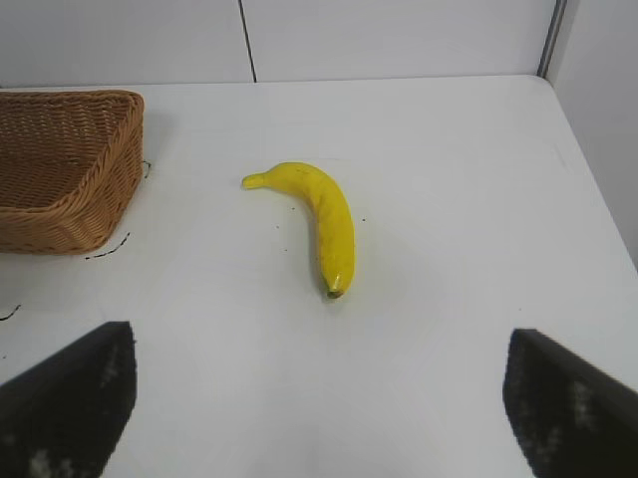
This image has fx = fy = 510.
The basket @ x=63, y=169 is how far from the camera? No need to be exact.
Answer: It's about 578 mm away.
Camera-to-surface at x=154, y=421 range? No need to be exact.
Answer: That's 364 mm.
Is the surface at x=154, y=266 at a shallower depth than the surface at x=299, y=104?
Answer: Yes.
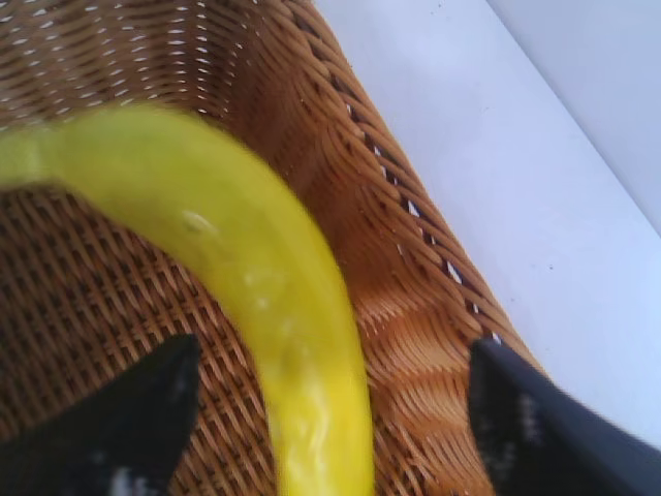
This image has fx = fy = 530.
The surface at x=81, y=251 is how far from the camera? No need to be exact.
Answer: It's about 207 mm away.
Camera-to-surface at x=521, y=138 range? No need to be exact.
Answer: That's 293 mm.
Is the surface at x=12, y=245 at a shallower depth than the surface at x=470, y=177?
Answer: Yes.
